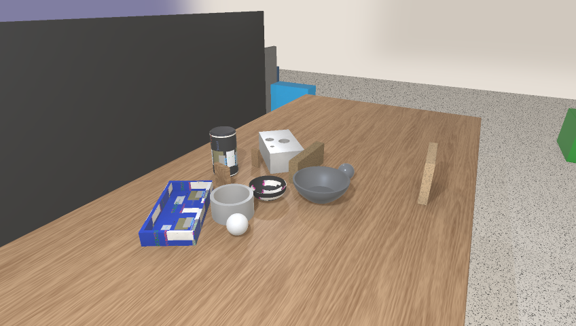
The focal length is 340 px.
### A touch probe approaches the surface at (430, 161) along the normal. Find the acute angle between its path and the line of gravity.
Around 2°

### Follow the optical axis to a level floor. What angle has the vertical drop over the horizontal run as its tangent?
Around 26°

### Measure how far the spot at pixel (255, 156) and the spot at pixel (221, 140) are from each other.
Around 12.5cm

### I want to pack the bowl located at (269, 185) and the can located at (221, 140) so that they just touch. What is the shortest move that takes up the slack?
Around 9.5cm

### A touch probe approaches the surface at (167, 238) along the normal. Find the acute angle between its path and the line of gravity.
Around 90°

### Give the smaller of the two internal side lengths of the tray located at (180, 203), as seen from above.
Around 8.7cm

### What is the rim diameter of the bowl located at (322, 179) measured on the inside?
Around 12.4cm

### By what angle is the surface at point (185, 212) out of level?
Around 0°

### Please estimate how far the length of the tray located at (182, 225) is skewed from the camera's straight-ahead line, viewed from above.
Around 2°

